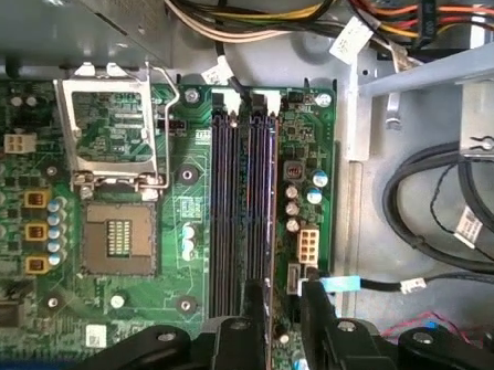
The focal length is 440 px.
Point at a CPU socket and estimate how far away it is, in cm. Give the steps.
Location: (122, 243)
Edges: (83, 238), (156, 240)
Size in pixels = sqrt((156 - 83)**2 + (240 - 238)**2) = 73 px
Physical size ~ 4.0 cm
Depth = focal length * physical size / size in pixels = 440 * 4.0 / 73 = 24.1 cm
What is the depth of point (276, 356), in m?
0.239
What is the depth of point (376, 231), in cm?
26.2
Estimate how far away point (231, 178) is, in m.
0.236
